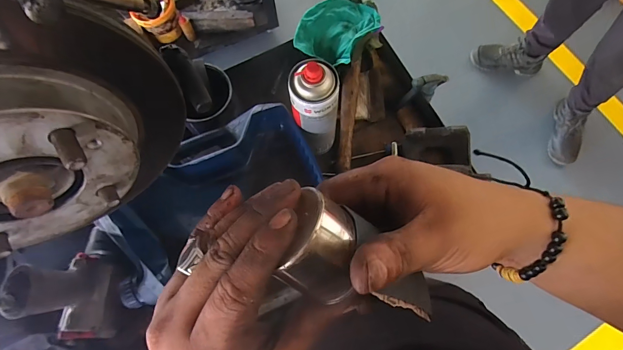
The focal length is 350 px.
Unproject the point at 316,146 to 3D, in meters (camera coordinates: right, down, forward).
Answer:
(0.008, -0.047, 0.577)

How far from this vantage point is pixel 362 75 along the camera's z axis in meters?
0.629

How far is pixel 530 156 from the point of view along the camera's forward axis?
54.07 inches

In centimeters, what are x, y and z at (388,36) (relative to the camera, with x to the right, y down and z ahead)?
(37.6, -67.3, 167.6)

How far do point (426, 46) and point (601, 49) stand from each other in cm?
67.9

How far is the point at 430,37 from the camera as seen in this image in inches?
64.17

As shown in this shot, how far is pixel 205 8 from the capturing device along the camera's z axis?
5.196 ft

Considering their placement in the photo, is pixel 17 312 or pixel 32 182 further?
pixel 17 312

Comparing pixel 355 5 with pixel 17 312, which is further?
pixel 355 5

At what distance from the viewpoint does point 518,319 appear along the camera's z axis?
0.667 meters

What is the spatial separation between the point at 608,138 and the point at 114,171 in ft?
5.959

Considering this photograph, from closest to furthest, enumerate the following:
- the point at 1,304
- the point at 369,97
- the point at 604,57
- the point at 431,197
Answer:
the point at 431,197, the point at 1,304, the point at 369,97, the point at 604,57

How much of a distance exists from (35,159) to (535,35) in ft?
5.340

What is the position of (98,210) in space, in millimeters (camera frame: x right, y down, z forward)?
(-168, 28, 273)

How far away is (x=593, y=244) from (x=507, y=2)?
1782 mm

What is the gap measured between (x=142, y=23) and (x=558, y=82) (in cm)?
177.3

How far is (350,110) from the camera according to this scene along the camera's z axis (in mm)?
598

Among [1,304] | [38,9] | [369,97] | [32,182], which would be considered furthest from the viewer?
[369,97]

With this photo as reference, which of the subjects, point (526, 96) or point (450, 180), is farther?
point (526, 96)

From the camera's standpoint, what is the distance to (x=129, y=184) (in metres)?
0.270

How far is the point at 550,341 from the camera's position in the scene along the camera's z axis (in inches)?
24.59

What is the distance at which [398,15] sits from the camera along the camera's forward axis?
167.6 centimetres

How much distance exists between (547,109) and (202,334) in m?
1.679
